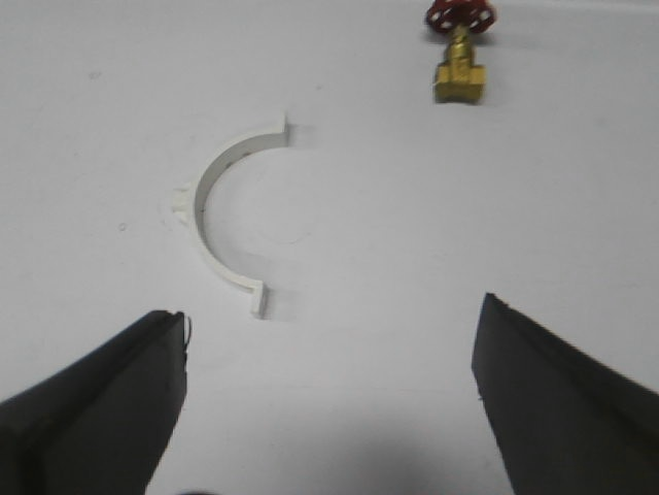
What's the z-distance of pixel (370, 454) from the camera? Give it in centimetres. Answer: about 29.9 centimetres
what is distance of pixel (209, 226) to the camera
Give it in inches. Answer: about 14.2 inches
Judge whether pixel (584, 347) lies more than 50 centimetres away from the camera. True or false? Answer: false
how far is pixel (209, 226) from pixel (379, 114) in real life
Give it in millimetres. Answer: about 153 millimetres
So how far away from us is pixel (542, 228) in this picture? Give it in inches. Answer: about 13.7 inches
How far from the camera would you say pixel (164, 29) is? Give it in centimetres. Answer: about 42.9 centimetres
